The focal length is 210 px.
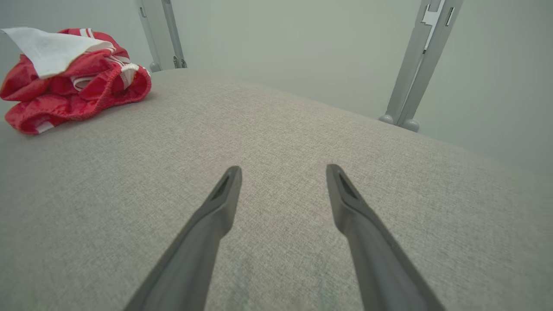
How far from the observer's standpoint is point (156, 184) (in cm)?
20.1

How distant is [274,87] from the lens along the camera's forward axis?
0.781m

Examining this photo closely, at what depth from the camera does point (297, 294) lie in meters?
0.128

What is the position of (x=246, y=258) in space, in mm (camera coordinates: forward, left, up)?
(146, 20, -71)

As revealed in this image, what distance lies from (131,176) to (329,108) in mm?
297

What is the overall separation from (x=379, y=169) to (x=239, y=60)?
2.477 ft

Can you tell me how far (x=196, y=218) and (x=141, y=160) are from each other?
0.194 m

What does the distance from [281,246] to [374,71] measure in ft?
1.841

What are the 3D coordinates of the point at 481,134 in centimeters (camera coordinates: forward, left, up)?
(48.8, -48.3, 4.7)

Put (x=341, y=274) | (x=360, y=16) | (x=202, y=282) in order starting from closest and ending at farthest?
(x=202, y=282)
(x=341, y=274)
(x=360, y=16)

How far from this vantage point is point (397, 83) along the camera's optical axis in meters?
0.544

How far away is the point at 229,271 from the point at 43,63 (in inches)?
16.40

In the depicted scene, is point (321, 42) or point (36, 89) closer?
point (36, 89)

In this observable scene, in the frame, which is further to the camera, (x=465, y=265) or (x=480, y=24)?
(x=480, y=24)

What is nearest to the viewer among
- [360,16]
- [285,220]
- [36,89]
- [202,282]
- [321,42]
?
[202,282]

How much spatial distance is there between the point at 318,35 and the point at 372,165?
20.14 inches

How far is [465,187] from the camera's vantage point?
20.3cm

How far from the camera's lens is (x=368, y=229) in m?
0.072

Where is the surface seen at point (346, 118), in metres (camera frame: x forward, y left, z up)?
(0.326, -0.107, 0.055)

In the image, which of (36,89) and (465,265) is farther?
(36,89)

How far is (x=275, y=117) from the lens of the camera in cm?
30.5

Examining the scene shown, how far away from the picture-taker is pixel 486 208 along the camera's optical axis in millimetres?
181

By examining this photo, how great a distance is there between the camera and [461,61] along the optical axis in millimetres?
450
